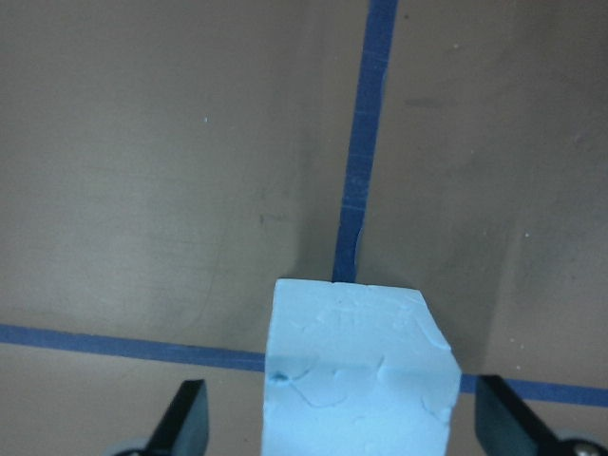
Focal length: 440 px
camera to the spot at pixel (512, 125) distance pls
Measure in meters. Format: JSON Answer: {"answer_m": 0.166}
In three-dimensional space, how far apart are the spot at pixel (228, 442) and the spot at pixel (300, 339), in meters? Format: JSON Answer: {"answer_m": 0.106}
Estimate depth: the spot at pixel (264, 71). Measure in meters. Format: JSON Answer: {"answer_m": 0.163}
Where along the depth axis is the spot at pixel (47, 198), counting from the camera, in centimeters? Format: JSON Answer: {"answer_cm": 18.1}
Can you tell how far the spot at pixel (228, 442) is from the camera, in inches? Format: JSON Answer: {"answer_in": 8.5}
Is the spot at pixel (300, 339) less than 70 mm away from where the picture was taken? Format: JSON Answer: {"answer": false}
